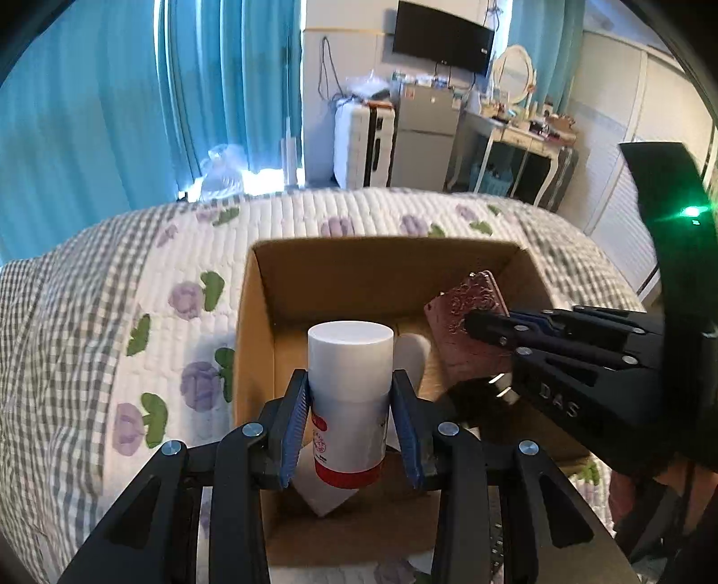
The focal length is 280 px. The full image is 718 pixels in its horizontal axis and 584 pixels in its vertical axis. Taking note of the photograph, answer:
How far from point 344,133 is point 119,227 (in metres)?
1.427

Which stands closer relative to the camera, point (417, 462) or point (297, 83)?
point (417, 462)

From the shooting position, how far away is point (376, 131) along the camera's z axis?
4.233 ft

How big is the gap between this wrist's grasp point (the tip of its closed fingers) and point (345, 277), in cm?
9.3

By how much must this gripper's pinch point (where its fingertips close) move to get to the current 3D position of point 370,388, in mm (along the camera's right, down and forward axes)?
(8, -5, -31)

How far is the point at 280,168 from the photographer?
70.19 inches

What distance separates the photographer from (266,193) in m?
0.366

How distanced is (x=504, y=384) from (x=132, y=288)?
14.69 inches

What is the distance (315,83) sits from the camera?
1313mm

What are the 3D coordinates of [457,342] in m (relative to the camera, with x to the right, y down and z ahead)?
(0.069, 0.022, 0.166)

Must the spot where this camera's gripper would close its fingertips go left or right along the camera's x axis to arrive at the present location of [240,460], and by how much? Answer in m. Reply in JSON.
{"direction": "left", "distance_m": 0.029}

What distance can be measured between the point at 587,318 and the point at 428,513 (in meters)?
0.167

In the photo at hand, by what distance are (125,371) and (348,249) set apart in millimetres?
227

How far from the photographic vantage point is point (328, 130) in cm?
158.6

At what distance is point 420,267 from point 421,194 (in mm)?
248

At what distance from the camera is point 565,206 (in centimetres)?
169.0

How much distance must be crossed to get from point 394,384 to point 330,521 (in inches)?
5.05

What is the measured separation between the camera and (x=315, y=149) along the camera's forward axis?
1692 millimetres

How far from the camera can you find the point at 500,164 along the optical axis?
1706mm

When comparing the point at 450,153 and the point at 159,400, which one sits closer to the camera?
the point at 159,400

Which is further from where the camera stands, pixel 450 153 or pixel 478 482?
pixel 450 153

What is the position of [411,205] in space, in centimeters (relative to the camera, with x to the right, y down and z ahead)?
(8.8, -14.6, 37.1)

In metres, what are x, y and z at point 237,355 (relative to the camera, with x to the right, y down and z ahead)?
(-0.054, 0.023, 0.125)

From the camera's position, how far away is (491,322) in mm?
138

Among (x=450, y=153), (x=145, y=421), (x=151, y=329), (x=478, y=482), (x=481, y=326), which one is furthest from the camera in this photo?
(x=450, y=153)

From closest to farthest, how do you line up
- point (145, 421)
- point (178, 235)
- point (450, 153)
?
point (145, 421), point (178, 235), point (450, 153)

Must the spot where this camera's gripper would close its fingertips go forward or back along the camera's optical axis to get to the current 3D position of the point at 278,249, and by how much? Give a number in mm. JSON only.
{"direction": "forward", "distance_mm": 39}
